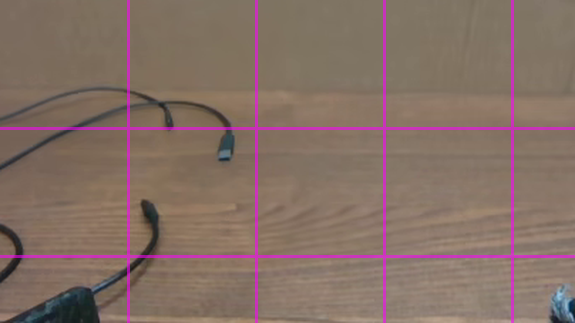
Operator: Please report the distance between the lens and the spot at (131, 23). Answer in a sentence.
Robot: The camera is 59.6cm from the spot at (131, 23).
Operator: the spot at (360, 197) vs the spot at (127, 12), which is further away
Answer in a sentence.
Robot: The spot at (127, 12) is deeper.
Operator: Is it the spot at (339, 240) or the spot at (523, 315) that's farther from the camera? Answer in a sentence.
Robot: I'd go with the spot at (339, 240).
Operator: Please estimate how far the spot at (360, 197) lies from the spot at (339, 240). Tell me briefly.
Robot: About 6.2cm.
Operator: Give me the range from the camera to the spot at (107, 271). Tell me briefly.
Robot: 34.9cm, roughly.
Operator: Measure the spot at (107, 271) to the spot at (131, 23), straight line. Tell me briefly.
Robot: Close to 35.9cm.
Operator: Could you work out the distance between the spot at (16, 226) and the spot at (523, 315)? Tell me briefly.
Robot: Approximately 39.5cm.
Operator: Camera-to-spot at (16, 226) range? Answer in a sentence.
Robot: It's 40.0cm away.
